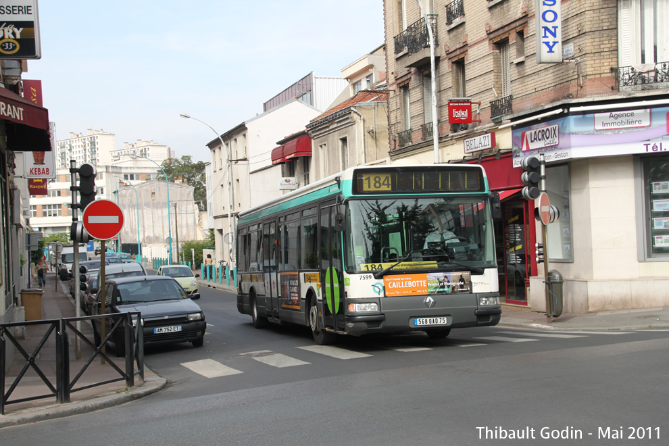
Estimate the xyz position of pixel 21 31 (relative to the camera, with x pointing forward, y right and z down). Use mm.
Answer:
(11422, -5193, -3183)

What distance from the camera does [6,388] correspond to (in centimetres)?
804

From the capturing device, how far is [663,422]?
5.88 meters

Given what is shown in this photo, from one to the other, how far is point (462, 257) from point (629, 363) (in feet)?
10.7

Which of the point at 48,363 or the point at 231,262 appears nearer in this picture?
the point at 48,363

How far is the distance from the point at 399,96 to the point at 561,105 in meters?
11.0

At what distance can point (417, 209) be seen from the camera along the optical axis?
11.3 metres

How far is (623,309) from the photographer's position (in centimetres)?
1634

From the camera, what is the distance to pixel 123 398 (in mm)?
8711

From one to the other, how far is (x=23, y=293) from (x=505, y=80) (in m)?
15.4

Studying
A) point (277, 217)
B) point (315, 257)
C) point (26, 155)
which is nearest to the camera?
point (315, 257)

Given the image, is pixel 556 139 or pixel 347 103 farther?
pixel 347 103

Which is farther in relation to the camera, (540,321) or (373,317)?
(540,321)

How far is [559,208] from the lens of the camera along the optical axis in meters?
18.2

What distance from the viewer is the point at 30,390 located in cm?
844

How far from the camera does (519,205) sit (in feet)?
65.7

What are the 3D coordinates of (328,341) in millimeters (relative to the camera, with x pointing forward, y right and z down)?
(12922, -121, 2229)

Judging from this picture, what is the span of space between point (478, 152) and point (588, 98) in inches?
216

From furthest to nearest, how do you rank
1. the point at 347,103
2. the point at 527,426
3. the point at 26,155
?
the point at 347,103 → the point at 26,155 → the point at 527,426

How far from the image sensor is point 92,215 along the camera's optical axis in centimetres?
1136

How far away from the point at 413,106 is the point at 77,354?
18344 millimetres

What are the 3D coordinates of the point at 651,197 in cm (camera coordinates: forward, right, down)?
(1669, 769, -62)

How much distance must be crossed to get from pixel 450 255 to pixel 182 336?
5.76 m
